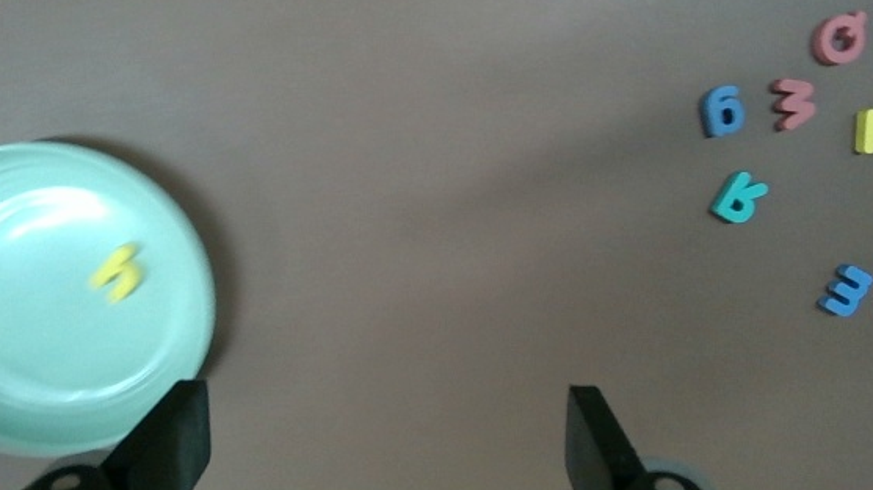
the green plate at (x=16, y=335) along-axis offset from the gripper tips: 0.224 meters
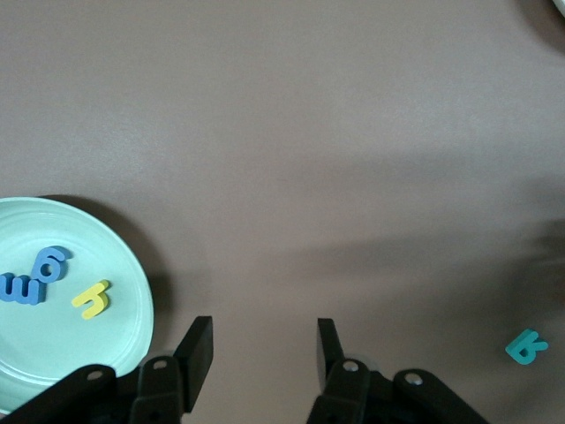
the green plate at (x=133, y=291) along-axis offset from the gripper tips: 0.143 meters
